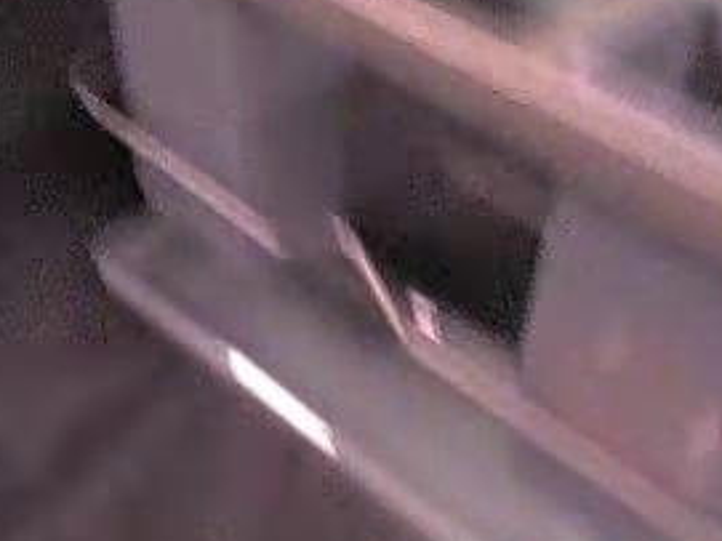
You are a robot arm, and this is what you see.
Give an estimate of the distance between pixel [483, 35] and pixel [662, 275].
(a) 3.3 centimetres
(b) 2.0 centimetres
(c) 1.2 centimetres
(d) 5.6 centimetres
d
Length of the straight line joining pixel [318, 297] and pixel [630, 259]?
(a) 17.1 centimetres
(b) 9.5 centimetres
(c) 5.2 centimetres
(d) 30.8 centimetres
a
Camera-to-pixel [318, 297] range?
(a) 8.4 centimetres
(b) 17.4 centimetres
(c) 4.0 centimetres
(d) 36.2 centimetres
d
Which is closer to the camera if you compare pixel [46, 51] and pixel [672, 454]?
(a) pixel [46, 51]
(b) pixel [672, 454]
b
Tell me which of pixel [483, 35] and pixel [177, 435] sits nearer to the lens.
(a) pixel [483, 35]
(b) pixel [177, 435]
a
